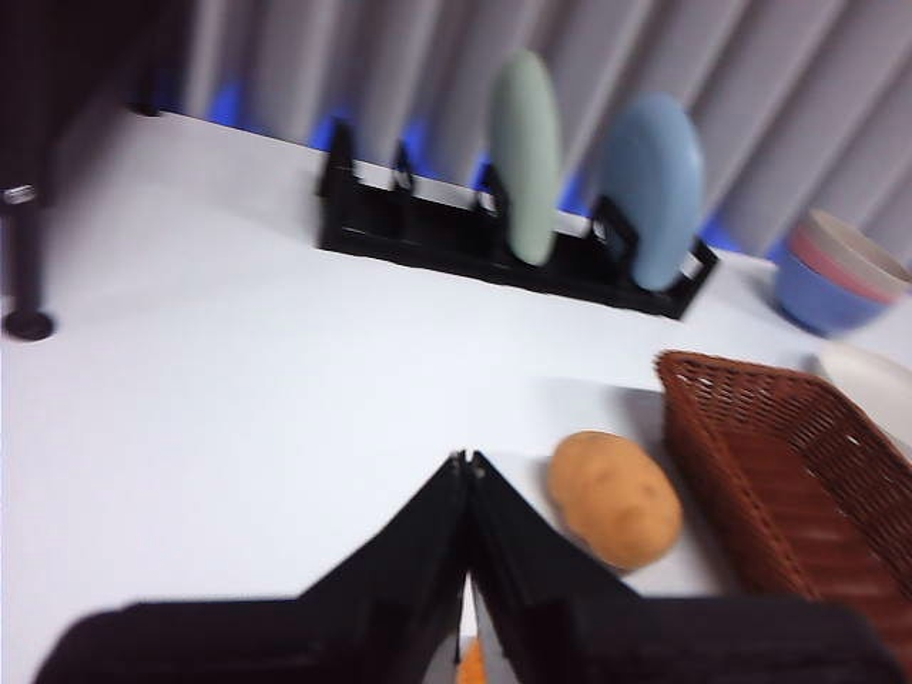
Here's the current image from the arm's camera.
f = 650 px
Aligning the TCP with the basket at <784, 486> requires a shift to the right.
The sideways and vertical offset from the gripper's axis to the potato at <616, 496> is eight centimetres to the right and fourteen centimetres down.
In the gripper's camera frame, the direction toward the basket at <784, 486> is down.
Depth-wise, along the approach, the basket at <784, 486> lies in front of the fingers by thirty-one centimetres.
